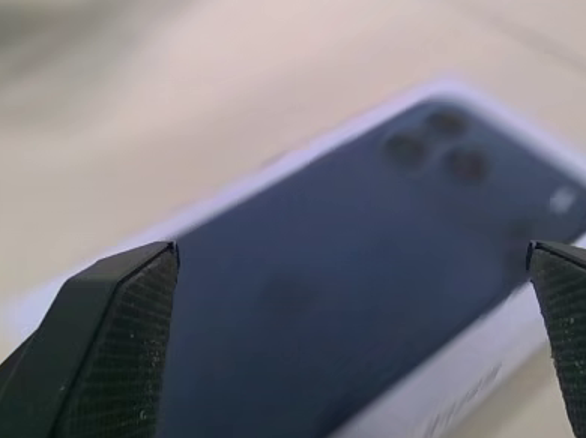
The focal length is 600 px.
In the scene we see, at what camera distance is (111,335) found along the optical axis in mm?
70

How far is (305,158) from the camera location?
20.4cm

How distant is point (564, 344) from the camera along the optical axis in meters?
0.092

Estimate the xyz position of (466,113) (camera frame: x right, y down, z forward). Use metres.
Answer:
(0.064, -0.039, 0.218)

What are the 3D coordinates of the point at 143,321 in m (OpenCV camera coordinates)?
(-0.021, 0.014, 0.083)

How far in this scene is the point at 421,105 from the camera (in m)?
0.221

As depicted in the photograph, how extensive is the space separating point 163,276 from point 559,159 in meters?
0.155

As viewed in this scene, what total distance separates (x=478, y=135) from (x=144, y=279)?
0.155 meters

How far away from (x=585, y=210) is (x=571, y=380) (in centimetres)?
10.9

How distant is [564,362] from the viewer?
3.61 inches

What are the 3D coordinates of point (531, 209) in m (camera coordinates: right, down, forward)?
(0.073, -0.003, 0.181)

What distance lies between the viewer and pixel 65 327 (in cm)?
6.9

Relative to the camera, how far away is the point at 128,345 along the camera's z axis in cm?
7.5

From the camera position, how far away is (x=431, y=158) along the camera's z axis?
200mm

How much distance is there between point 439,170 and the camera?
0.196m
